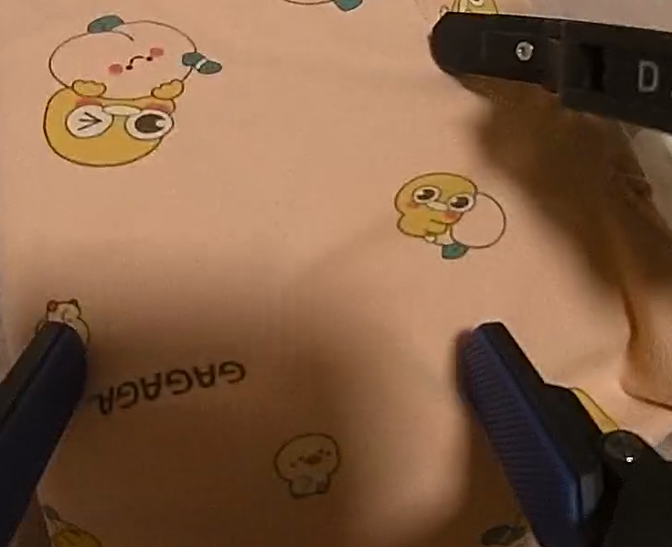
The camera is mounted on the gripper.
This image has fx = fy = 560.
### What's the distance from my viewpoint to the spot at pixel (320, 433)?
Approximately 107 millimeters.

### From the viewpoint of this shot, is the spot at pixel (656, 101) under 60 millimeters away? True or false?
False.

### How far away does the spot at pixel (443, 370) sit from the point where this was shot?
Approximately 118 millimeters.

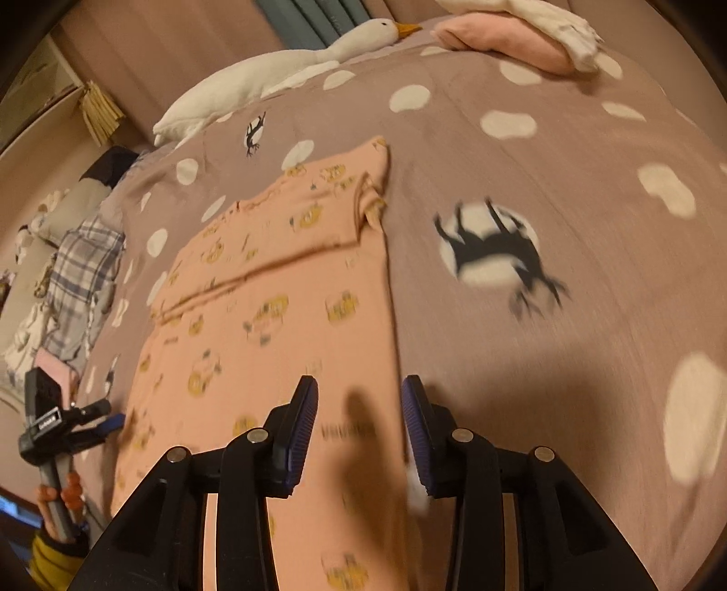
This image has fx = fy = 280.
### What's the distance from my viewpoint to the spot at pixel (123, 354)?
Approximately 355 millimeters.

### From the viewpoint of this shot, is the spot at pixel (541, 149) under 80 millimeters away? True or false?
False.

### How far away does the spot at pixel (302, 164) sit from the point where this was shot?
Approximately 371 millimeters.

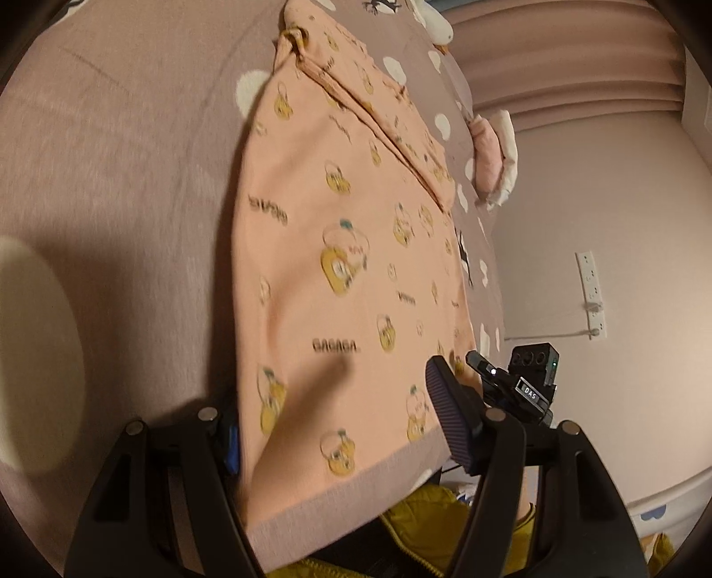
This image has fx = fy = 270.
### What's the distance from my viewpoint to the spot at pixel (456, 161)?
Approximately 587 millimeters.

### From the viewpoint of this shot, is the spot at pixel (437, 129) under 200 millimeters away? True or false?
False.

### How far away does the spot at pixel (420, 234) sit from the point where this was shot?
Approximately 284 millimeters.

